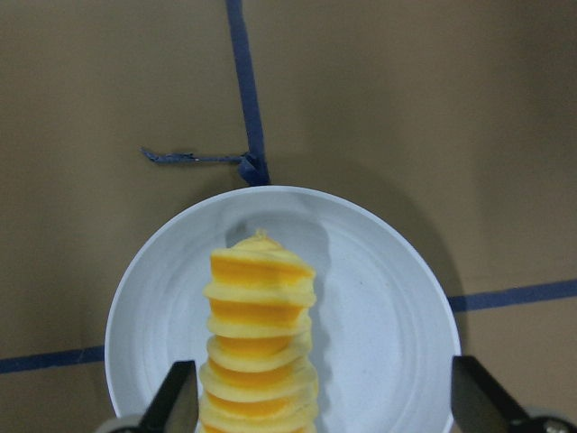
> Depth to point (184, 394), please. Answer in inches. Answer in a sentence.
By my estimate, point (184, 394) is 5.1 inches from the camera.
> What is the true 3D distance from point (453, 142) to point (267, 321) (inches)? Answer in a sentence.
The distance separating point (453, 142) and point (267, 321) is roughly 5.6 inches.
> What's the range from the camera to point (453, 142) (inches)? Answer in a sentence.
By my estimate, point (453, 142) is 9.3 inches from the camera.
